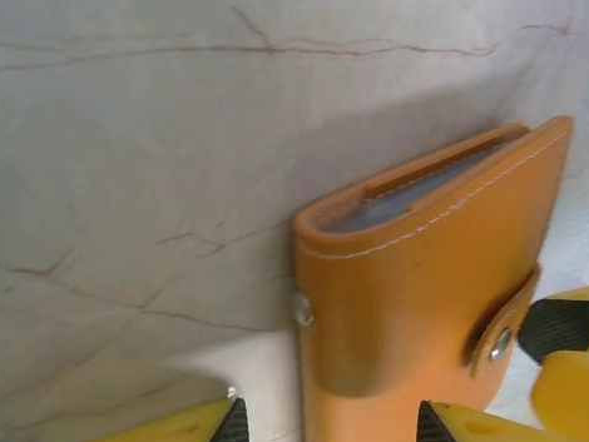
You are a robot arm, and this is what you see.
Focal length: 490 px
Which lies at the greater depth: the surface at (45, 223) or the surface at (260, 425)? Answer: The surface at (260, 425)
Verify: the surface at (387, 273) has smaller depth from the camera than the surface at (411, 422). Answer: Yes
need distance the surface at (471, 420) to the surface at (387, 273)
Give it in mm. Answer: Around 27 mm
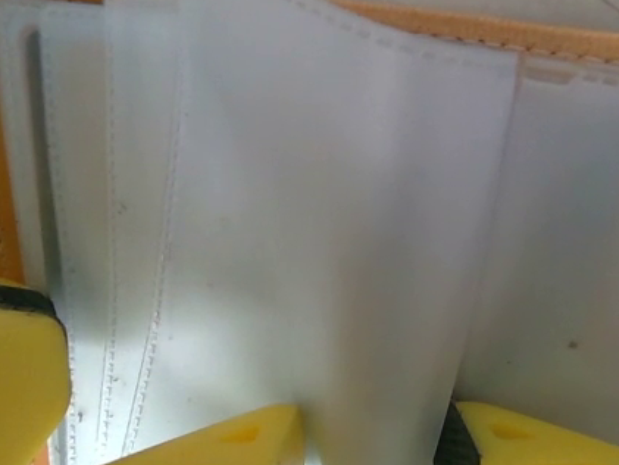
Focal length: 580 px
Which lies at the greater depth: the surface at (585, 96) or the surface at (44, 56)? Answer: The surface at (44, 56)
Verify: the surface at (75, 193) has smaller depth from the camera than the surface at (537, 139). Answer: No
need distance the surface at (75, 193) to the surface at (537, 139)
Give it in mm. Answer: Around 69 mm
